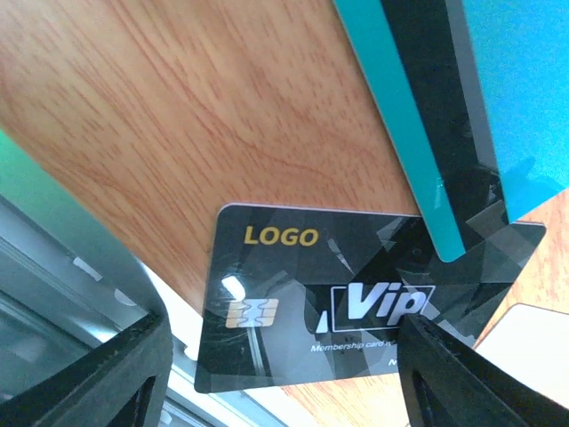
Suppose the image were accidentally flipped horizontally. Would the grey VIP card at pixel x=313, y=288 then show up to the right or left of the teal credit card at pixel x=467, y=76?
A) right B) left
A
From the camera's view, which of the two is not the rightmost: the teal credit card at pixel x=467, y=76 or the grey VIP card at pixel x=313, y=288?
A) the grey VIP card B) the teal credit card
A
